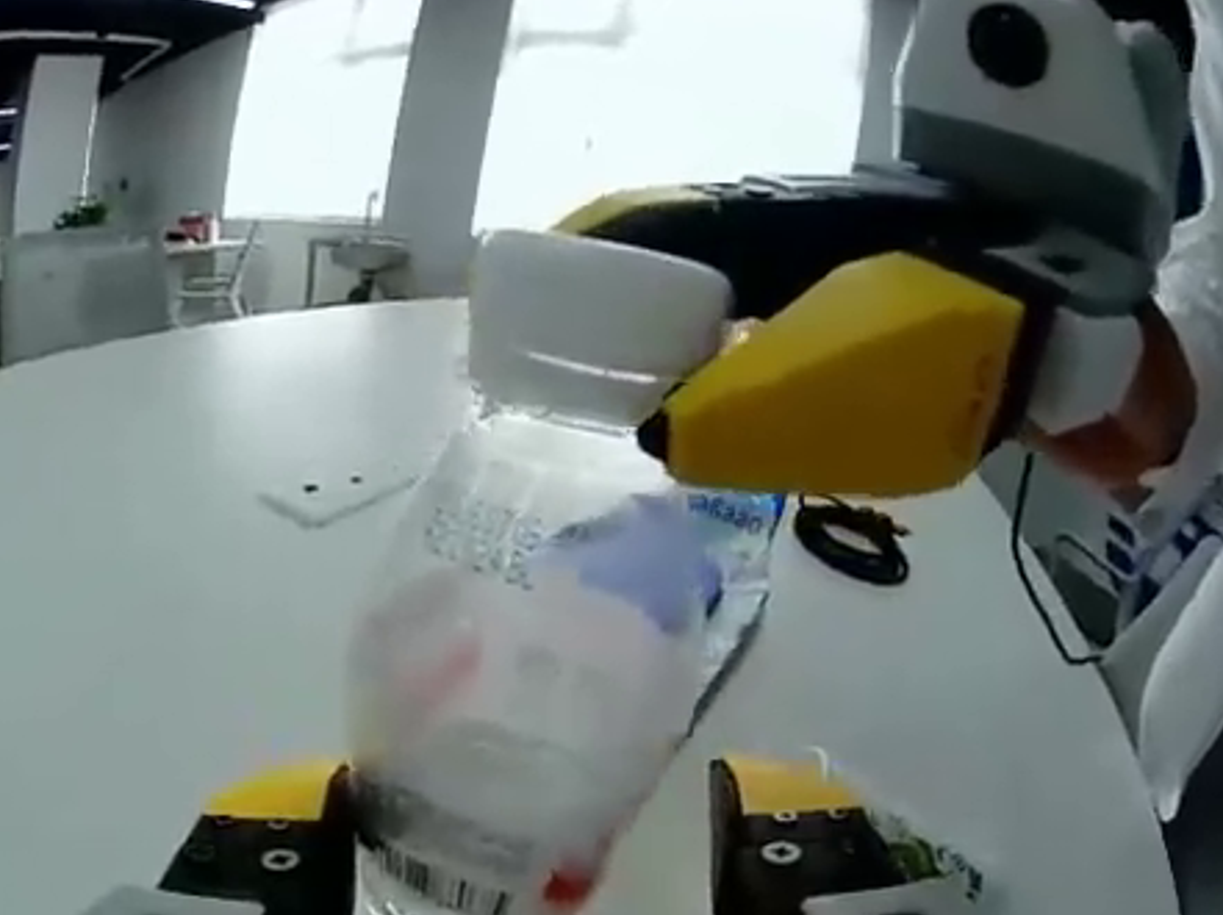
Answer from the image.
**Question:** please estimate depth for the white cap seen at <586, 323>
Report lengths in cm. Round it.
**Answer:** About 6 centimetres.

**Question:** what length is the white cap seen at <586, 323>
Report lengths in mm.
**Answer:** About 29 millimetres.

